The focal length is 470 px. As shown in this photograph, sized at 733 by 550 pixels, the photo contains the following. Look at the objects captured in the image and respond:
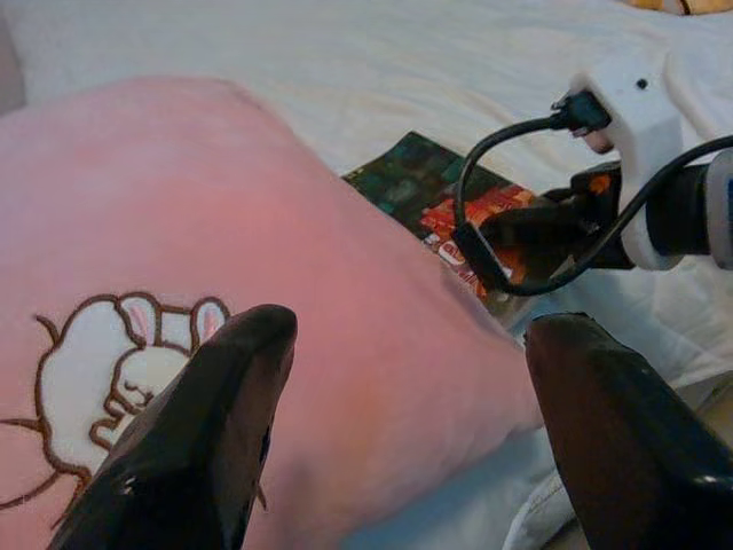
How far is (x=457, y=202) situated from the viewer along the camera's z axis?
225 millimetres

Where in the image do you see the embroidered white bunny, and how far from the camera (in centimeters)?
(127, 372), 16.7 centimeters

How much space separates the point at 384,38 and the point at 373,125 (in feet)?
0.74

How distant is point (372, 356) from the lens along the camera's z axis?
18.9 cm

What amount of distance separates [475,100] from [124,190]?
0.40m

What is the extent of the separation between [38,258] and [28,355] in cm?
4.7

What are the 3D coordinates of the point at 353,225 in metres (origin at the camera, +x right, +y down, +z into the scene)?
(-0.009, -0.027, 0.243)

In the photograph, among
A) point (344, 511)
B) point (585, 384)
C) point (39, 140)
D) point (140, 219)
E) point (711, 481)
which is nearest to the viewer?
point (711, 481)

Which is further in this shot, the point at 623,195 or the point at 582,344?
the point at 623,195

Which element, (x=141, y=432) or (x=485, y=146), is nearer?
(x=141, y=432)

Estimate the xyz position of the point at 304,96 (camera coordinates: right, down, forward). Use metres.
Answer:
(-0.079, -0.212, 0.551)

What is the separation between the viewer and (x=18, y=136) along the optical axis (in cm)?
28.1

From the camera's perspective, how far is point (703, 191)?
8.30 inches

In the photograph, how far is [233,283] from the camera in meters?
0.19

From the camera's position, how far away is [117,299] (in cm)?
18.2

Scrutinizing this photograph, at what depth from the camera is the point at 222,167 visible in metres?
0.24

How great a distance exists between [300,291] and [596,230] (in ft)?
0.55

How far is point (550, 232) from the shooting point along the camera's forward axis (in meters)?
0.28
